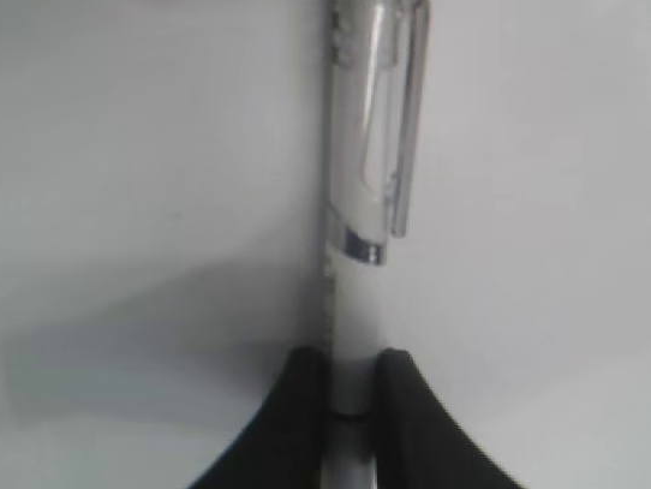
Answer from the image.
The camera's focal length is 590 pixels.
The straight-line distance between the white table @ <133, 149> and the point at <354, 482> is 0.08 metres.
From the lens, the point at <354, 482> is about 0.12 metres away.
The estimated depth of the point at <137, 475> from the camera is 0.13 metres.
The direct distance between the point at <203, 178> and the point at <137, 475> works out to 0.07 metres.
